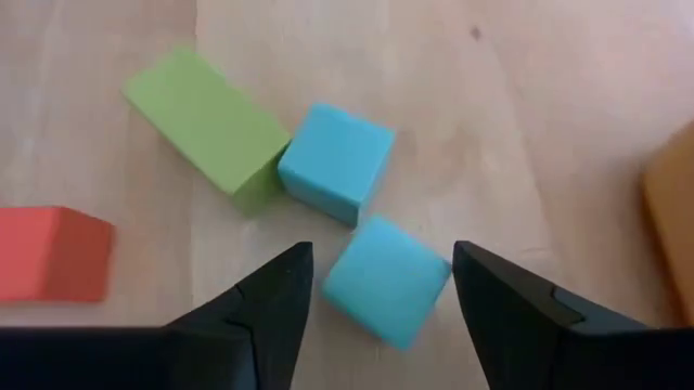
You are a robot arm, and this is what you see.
Copying the photo's arrangement of the green brick near (225, 133) and the light blue cube near (384, 283) onto a shelf, which side would the green brick near (225, 133) occupy, left or right?
A) right B) left
Answer: B)
In a left-right mirrored copy of this photo, which side shows the green brick near (225, 133), right or left?
A) left B) right
Answer: B)
Would it be a mistake to describe the light blue cube near (384, 283) as being to the left of the orange cube near (56, 242) in this photo?
A) no B) yes
Answer: B)
Would the right arm have the shorter reach to the orange cube near (56, 242), if arms stood at the photo's left and right edges?
A) yes B) no
Answer: B)
